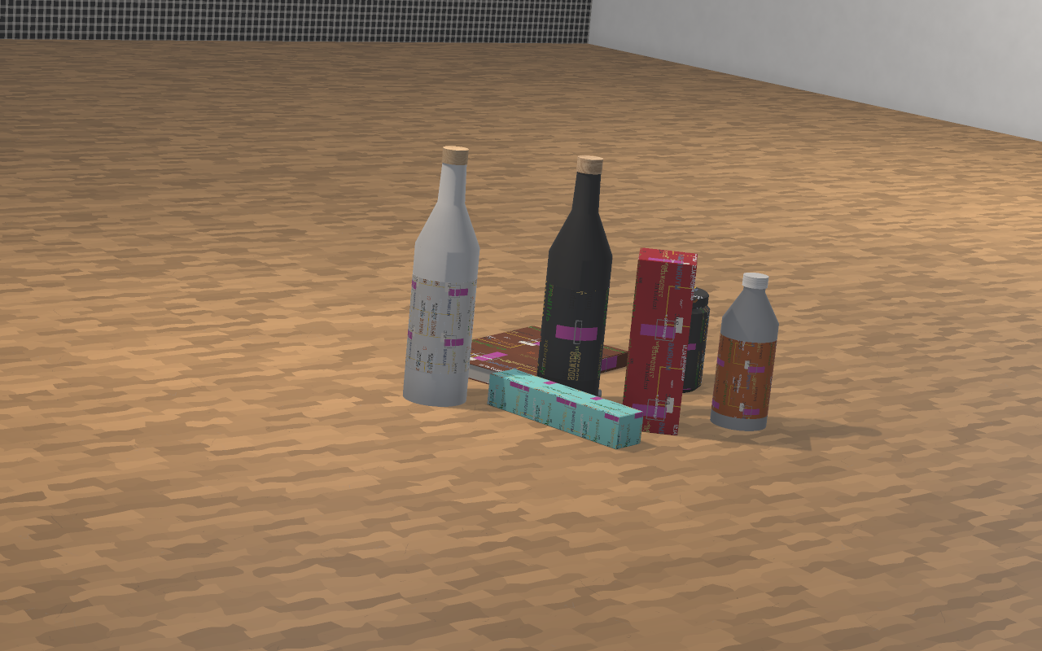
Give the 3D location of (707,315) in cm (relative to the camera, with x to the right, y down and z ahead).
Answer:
(23.2, -1.3, 257.9)

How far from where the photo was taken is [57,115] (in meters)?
4.25

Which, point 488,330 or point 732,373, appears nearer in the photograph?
point 732,373

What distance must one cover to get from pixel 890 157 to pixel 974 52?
819 millimetres

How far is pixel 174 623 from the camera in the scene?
1.73 m

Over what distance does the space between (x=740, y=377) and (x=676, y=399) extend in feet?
0.30

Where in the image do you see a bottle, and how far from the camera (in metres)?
(746, 359), 2.428 metres

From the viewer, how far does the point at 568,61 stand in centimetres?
607.7

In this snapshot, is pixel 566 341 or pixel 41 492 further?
pixel 566 341

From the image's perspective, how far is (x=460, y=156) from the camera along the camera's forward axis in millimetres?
2383

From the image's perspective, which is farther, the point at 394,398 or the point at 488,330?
the point at 488,330

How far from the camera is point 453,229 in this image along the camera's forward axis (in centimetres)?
239.0

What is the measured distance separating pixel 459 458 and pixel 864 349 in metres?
0.87

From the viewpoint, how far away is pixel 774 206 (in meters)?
3.98

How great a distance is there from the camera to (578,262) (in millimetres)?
2410

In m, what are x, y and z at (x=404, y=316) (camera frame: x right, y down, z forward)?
(-0.160, -0.012, 2.842)

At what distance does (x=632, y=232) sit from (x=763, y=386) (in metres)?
1.18

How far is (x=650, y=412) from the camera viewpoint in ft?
7.87
